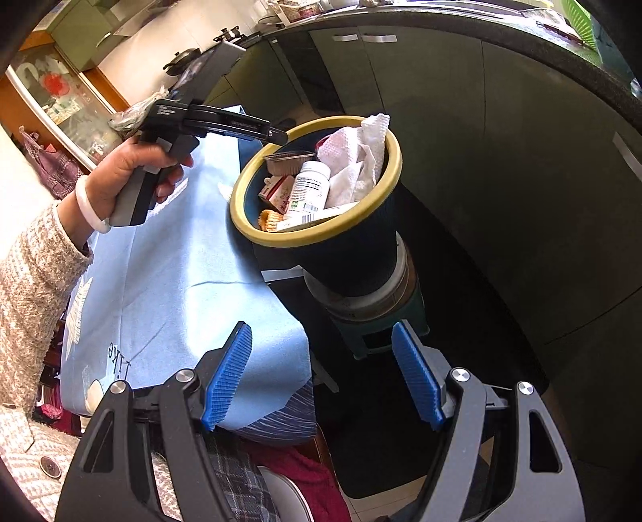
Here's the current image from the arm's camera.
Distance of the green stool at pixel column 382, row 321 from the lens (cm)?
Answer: approx. 51.2 cm
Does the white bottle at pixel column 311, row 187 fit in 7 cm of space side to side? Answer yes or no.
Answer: yes
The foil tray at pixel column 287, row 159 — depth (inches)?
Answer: approx. 12.8 in
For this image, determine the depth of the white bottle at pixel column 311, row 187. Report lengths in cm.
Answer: approx. 29.6 cm
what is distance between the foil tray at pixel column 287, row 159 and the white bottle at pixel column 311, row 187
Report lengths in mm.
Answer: approx. 70 mm
